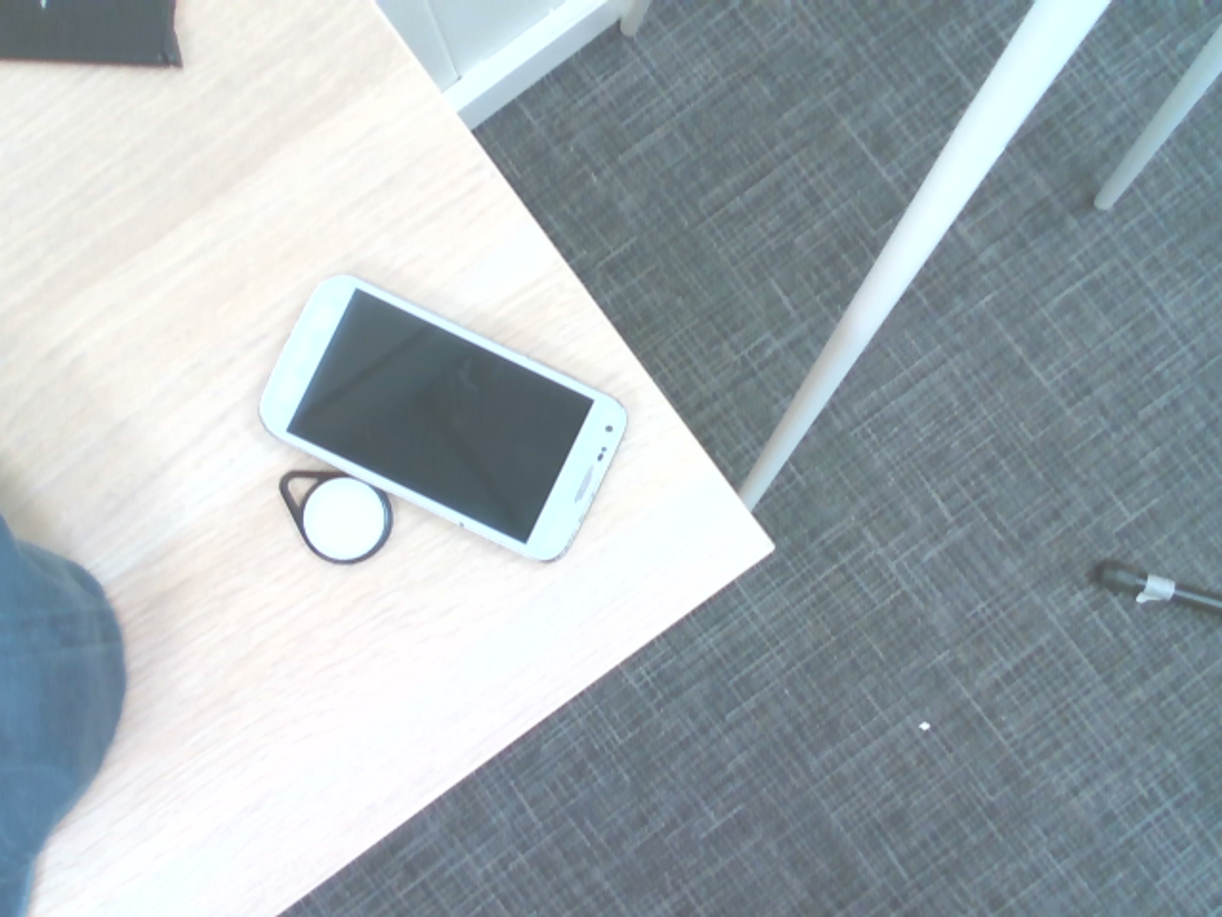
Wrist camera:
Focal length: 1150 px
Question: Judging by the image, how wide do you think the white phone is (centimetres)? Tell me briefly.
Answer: I'd say 7.0 centimeters.

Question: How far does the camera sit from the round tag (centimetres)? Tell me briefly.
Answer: Roughly 46.6 centimeters from the viewpoint.

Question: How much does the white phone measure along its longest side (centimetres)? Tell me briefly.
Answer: around 13.8 centimeters

